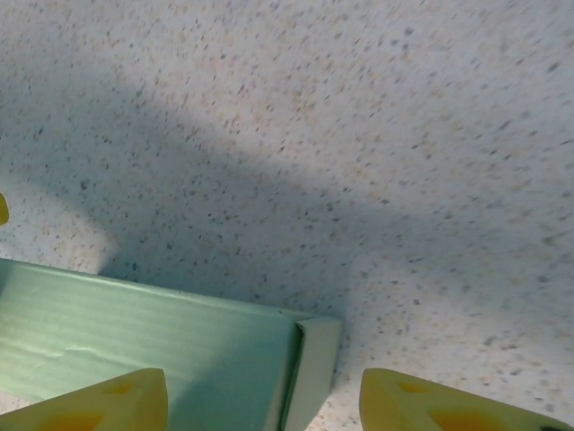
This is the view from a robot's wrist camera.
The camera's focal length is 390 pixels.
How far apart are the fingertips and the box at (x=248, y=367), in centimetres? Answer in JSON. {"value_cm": 1}
